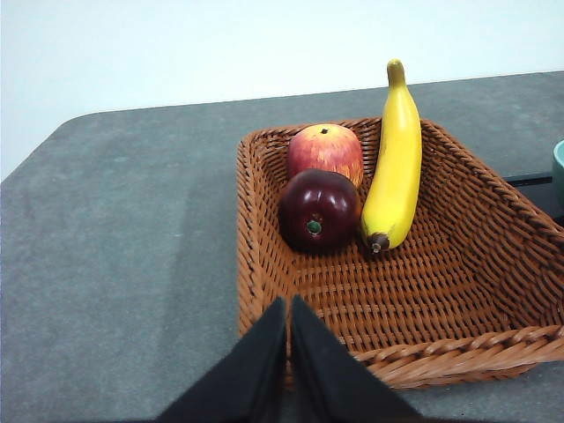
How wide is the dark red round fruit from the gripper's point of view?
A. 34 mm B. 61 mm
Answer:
B
